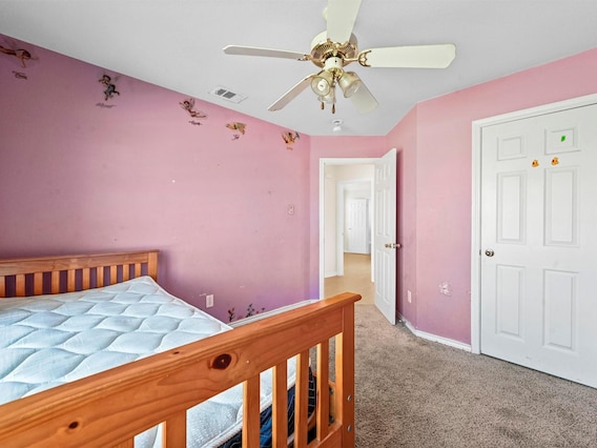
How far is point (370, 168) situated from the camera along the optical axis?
5836 millimetres

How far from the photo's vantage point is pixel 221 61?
6.45 ft

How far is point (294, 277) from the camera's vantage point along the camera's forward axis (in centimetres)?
351

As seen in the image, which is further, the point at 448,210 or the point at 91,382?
the point at 448,210

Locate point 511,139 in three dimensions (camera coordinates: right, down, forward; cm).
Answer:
(165, -66, 220)

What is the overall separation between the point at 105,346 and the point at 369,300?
11.0 feet

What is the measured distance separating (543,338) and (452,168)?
146 centimetres

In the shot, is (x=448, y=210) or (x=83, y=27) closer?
(x=83, y=27)

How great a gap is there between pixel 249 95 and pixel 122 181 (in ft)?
4.25

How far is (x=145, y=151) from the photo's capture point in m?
2.29

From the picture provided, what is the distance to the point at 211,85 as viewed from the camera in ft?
7.62

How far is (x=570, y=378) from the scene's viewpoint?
197 cm

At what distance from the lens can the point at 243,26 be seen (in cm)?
161

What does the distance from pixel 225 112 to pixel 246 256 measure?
151 cm

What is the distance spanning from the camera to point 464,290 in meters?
2.45

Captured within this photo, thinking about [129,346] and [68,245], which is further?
[68,245]

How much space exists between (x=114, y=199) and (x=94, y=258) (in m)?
0.48

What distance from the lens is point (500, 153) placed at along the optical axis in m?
2.25

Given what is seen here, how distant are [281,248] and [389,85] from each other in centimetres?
203

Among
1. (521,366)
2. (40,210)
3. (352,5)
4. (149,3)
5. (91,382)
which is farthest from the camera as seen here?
(521,366)

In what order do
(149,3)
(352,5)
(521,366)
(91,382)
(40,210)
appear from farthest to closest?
(521,366)
(40,210)
(149,3)
(352,5)
(91,382)

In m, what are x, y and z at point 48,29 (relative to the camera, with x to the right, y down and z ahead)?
(-1.51, -1.17, 1.64)

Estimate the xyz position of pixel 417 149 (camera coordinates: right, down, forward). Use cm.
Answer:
(115, -72, 271)
